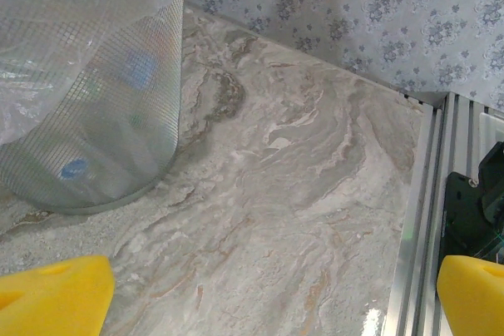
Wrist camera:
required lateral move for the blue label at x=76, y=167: Left
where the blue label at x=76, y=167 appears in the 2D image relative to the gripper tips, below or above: Above
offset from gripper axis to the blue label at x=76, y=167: 19.3 cm to the left, 7.9 cm down
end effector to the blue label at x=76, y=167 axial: 20.8 cm
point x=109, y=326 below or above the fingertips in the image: Below
